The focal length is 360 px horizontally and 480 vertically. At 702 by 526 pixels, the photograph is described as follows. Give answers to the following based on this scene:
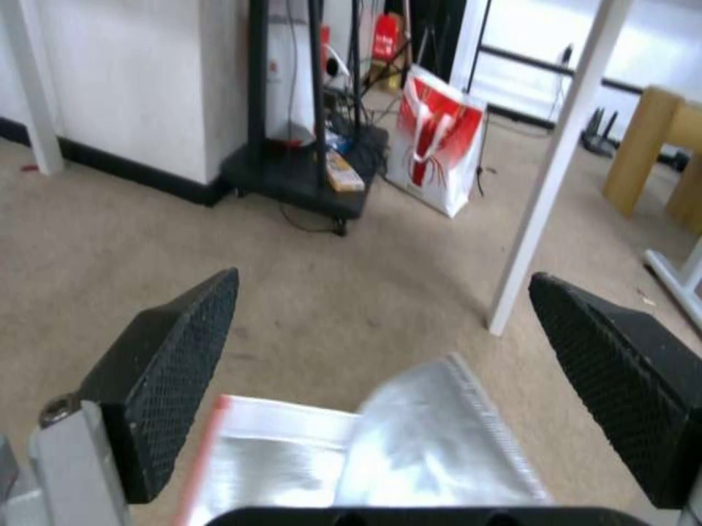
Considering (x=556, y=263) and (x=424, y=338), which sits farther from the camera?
(x=556, y=263)

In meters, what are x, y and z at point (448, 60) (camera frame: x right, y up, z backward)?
(0.682, 1.118, -2.546)

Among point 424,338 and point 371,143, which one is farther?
point 371,143

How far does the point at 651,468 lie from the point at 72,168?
4.169 feet

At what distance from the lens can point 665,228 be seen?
1.628 metres

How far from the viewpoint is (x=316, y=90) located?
36.88 inches

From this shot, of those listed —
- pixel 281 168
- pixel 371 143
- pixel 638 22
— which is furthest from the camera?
pixel 638 22

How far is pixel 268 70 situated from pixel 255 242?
1.239ft

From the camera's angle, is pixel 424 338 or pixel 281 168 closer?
pixel 424 338

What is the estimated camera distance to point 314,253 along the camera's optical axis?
92.8 centimetres

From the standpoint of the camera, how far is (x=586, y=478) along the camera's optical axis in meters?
0.590

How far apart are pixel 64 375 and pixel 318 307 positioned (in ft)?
1.479

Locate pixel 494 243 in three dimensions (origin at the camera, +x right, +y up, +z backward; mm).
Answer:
(464, 58, -1172)

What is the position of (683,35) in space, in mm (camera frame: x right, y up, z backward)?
(2138, 1134, -2297)

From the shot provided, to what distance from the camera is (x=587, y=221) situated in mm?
1492

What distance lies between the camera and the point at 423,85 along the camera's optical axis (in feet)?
3.920

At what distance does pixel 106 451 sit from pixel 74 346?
0.696 m

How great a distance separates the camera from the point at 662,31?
2.308 m

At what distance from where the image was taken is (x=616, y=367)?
0.279 feet

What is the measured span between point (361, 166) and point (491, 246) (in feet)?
1.538

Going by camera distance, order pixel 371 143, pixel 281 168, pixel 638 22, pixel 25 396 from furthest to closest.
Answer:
pixel 638 22
pixel 371 143
pixel 281 168
pixel 25 396

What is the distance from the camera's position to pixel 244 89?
1052 millimetres

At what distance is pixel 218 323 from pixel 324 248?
33.72 inches
